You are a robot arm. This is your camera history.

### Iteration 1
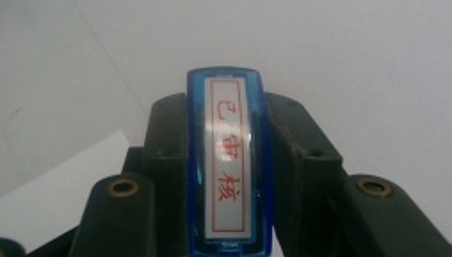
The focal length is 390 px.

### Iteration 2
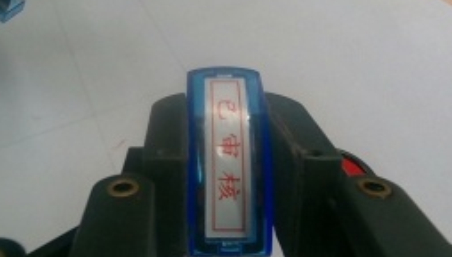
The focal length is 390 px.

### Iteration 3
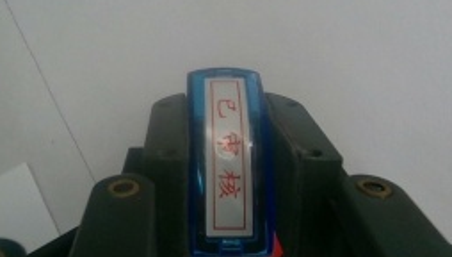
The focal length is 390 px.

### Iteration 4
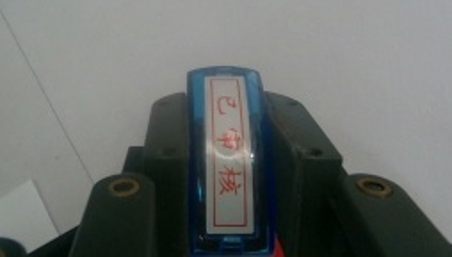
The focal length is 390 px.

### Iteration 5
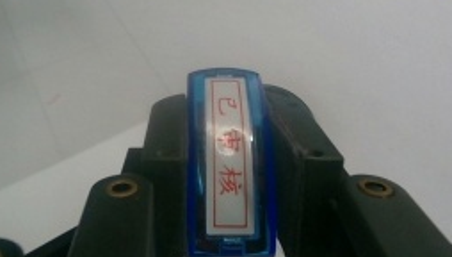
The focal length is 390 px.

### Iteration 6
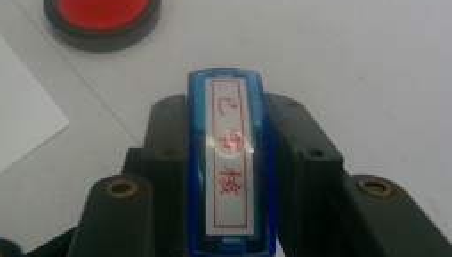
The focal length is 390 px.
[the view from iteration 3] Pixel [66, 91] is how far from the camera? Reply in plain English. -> 162 mm.
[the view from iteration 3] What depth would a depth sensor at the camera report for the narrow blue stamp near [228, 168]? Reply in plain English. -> Its depth is about 89 mm.
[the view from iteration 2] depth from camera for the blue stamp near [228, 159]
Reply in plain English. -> It's 90 mm away.
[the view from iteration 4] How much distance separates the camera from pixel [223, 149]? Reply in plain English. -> It's 89 mm away.
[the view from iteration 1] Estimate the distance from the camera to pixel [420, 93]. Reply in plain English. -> It's 274 mm away.
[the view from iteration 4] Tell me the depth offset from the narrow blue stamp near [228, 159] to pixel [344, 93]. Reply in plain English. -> Around 84 mm, I think.
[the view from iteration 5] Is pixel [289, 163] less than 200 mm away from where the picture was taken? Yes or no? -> Yes
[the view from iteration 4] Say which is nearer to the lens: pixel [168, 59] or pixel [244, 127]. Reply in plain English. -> Pixel [244, 127] is in front.
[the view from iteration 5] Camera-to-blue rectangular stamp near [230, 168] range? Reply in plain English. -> 88 mm, roughly.
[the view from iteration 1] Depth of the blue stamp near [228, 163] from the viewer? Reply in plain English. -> 90 mm from the camera.
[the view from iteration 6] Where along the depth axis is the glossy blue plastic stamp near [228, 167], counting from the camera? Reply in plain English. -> Estimated at 88 mm.
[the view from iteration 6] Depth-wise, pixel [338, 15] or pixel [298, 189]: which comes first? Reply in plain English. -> Pretty sure it's pixel [298, 189].
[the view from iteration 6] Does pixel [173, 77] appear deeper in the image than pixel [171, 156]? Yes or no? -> Yes
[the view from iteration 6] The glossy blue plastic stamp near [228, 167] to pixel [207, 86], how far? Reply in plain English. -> About 21 mm.
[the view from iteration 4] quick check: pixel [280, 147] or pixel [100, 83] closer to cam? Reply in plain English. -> Pixel [280, 147], I think.
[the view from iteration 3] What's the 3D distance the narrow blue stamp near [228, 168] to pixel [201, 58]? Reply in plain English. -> They're about 99 mm apart.
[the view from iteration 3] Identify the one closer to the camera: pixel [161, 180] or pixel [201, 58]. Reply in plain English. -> Pixel [161, 180] sits closer.
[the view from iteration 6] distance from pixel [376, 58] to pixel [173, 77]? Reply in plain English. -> About 119 mm apart.
